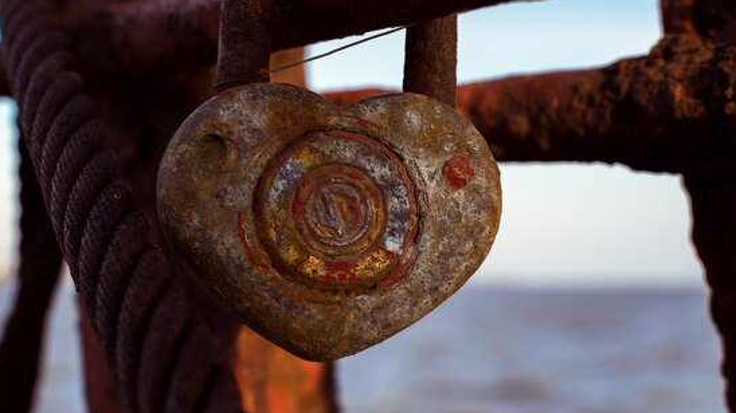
- Any idea how wide the embossed circle @ (337, 213) is?
- 31 mm
